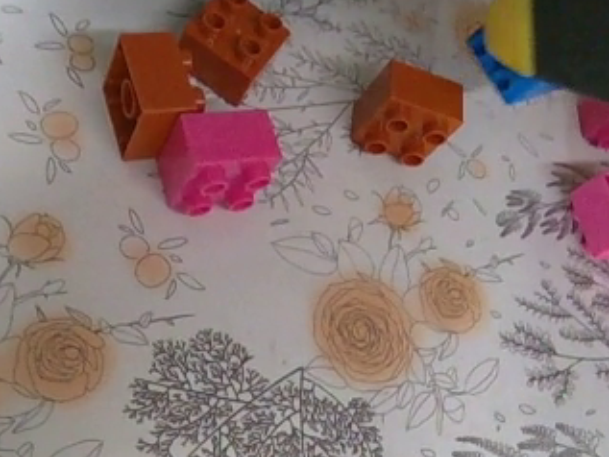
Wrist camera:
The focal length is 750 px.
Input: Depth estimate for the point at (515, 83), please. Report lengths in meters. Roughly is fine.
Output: 0.33 m
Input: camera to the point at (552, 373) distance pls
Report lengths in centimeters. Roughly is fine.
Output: 30 cm
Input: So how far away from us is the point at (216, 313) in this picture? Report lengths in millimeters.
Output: 248 mm
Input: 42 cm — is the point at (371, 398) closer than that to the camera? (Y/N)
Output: Y
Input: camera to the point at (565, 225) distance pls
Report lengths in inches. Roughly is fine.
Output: 13 in
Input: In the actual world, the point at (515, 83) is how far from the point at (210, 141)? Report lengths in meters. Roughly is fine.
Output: 0.16 m
